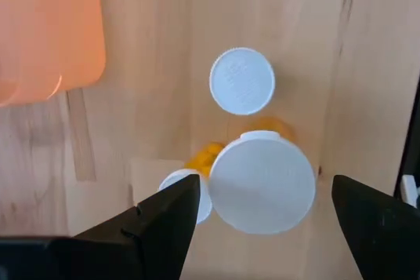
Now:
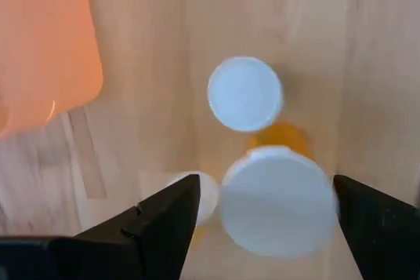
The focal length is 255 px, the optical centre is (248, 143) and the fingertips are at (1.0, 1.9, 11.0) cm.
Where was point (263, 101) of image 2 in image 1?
[259, 89]
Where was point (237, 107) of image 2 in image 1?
[235, 92]
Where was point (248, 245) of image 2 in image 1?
[235, 222]
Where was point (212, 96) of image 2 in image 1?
[214, 81]
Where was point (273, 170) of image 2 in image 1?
[262, 152]
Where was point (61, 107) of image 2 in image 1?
[65, 84]
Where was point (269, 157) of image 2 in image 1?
[260, 139]
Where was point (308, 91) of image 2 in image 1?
[298, 89]
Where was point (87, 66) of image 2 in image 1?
[91, 50]
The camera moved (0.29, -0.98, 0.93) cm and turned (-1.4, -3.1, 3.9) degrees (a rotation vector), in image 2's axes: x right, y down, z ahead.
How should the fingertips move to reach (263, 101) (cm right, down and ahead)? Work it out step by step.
Same point in image 1: (259, 89)
Lens distortion: small
Corrected for the turn = (259, 89) rotated by (1.4, 3.1, -3.9) degrees = (269, 81)
Shift in y = 81 − 101 = -20 px
Pixels from centre = 81 − 143 = -62 px
Depth = (focal length × move down − pixels from centre × move ahead) ÷ shift = (255 × (-0.98) − (-62) × 0.93) ÷ (-20) = (-249.9 − (-57.66)) ÷ (-20) = -192.24 ÷ (-20) = 9.6 cm
Right of the camera = (x − centre x) × depth ÷ focal length = (263 − 248) × 9.6 ÷ 255 = 0.6 cm
Down from the camera = (y − centre y) × depth ÷ focal length = (101 − 143) × 9.6 ÷ 255 = -1.6 cm
Offset = (right, down, depth) − fingertips = (0.6, -1.6, 9.6) − (1.0, 1.9, 11.0) = (-0.4, -3.5, -1.4) cm
Is that point where the fingertips would close? no
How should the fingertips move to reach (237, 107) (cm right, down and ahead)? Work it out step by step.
Same point in image 1: (235, 92)
Lens distortion: small
Corrected for the turn = (235, 92) rotated by (1.4, 3.1, -3.9) degrees = (245, 86)
Shift in y = 86 − 107 = -21 px
Pixels from centre = 86 − 143 = -57 px
Depth = (focal length × move down − pixels from centre × move ahead) ÷ shift = (255 × (-0.98) − (-57) × 0.93) ÷ (-21) = (-249.9 − (-53.01)) ÷ (-21) = -196.89 ÷ (-21) = 9.4 cm
Right of the camera = (x − centre x) × depth ÷ focal length = (237 − 248) × 9.4 ÷ 255 = -0.4 cm
Down from the camera = (y − centre y) × depth ÷ focal length = (107 − 143) × 9.4 ÷ 255 = -1.3 cm
Offset = (right, down, depth) − fingertips = (-0.4, -1.3, 9.4) − (1.0, 1.9, 11.0) = (-1.4, -3.2, -1.6) cm
Is that point where the fingertips would close? no
